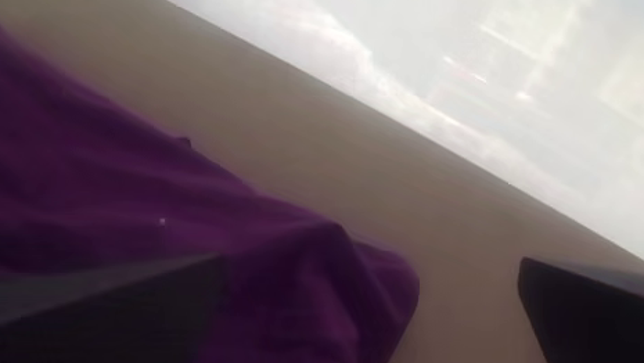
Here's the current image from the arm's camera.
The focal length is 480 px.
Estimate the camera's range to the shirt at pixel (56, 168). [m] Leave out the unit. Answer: 0.271
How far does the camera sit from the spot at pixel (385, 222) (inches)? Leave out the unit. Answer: 14.2
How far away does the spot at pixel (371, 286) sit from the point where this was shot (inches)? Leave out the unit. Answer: 11.1
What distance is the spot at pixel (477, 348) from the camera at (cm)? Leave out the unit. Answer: 30.7
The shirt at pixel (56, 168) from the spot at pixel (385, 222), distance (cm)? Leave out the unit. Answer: 23.9
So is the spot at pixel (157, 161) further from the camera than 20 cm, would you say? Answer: yes
